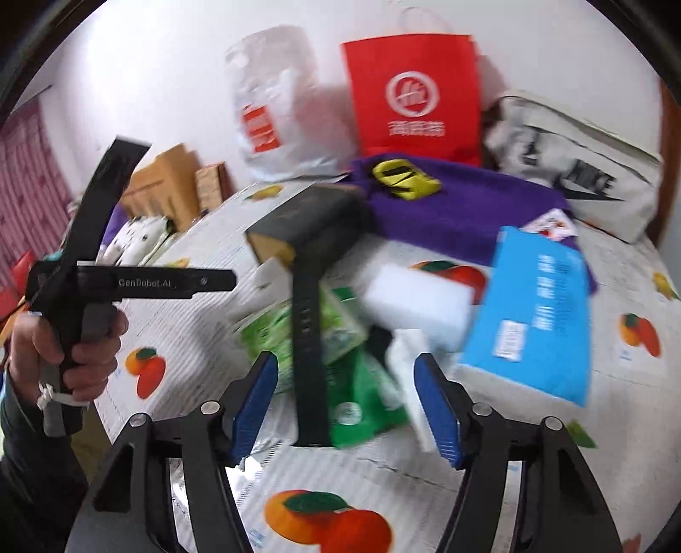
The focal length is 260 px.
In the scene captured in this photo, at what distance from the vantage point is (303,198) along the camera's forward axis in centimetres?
28.6

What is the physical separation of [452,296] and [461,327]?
0.027m

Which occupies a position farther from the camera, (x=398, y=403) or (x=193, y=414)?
(x=398, y=403)

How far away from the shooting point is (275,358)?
110 mm

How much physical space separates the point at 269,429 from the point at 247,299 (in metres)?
0.150

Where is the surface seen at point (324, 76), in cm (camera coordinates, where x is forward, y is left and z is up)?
(45.8, 4.9, 49.2)

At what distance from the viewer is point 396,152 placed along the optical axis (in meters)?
0.436

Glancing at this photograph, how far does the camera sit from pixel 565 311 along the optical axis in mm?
127

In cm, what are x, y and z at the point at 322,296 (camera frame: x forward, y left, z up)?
(17.4, 1.5, -0.5)

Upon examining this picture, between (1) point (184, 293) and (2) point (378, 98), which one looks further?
(2) point (378, 98)

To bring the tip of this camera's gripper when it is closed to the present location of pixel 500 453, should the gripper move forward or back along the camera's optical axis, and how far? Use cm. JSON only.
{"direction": "back", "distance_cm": 7.7}

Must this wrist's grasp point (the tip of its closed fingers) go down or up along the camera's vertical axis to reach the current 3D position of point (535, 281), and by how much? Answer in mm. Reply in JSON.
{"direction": "up", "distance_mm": 42}

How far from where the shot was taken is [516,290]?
15.0 centimetres

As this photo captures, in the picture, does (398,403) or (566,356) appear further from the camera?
(398,403)

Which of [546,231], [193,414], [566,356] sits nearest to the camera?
[193,414]

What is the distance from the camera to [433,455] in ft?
0.449

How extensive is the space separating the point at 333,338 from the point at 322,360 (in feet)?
0.066

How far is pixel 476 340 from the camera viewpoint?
0.442 ft

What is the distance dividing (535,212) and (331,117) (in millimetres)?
395

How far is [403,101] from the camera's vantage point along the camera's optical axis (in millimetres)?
360

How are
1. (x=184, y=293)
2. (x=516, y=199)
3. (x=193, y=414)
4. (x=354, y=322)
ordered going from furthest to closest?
(x=516, y=199)
(x=354, y=322)
(x=184, y=293)
(x=193, y=414)

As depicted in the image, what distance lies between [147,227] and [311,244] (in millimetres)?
1257

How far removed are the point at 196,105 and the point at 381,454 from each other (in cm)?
103.4

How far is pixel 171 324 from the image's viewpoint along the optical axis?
10.23 inches

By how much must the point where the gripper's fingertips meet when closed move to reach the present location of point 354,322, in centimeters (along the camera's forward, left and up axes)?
(5.1, -0.5, 1.3)

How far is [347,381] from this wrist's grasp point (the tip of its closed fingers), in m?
0.050

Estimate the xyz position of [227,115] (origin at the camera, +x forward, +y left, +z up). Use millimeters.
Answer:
(624, 369, 542)
